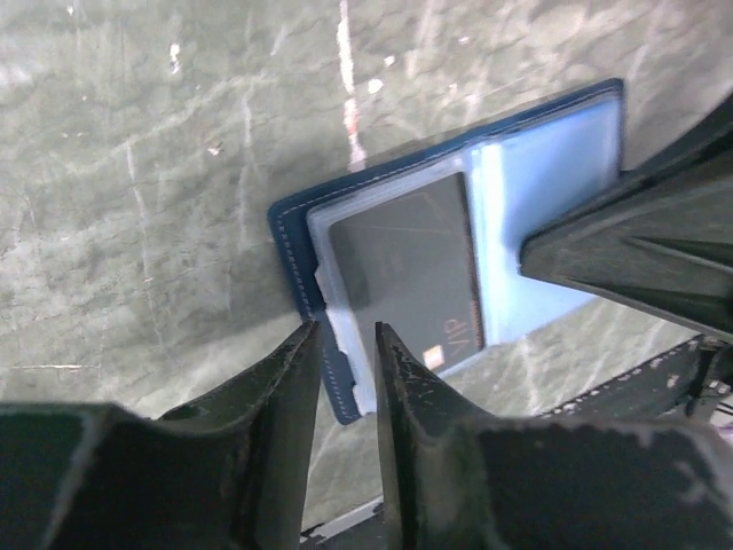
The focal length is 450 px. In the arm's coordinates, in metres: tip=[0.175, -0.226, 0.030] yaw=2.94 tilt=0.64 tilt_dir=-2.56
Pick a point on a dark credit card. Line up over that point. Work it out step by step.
Dark credit card: pixel (403, 251)
Going straight down, the gripper lands at: (342, 306)
Gap right in the image ≈ 0.025 m
Gap up in the image ≈ 0.017 m
Image right, in the arm's axes = (cos(yaw), sin(yaw)) = (cos(2.94), sin(2.94)) = (-0.980, 0.200)
Image up, in the arm's axes = (-sin(yaw), cos(yaw)) = (-0.200, -0.980)
Move = gap right · image right + gap up · image up = 0.025 · (-0.980, 0.200) + 0.017 · (-0.200, -0.980) = (-0.028, -0.012) m
Target = tip + move = (0.175, -0.226) + (-0.028, -0.012) = (0.147, -0.238) m
Length of the move = √((-0.028)² + (-0.012)²) = 0.030 m
Already lined up (within 0.02 m)? 0.030 ≥ 0.02, so no
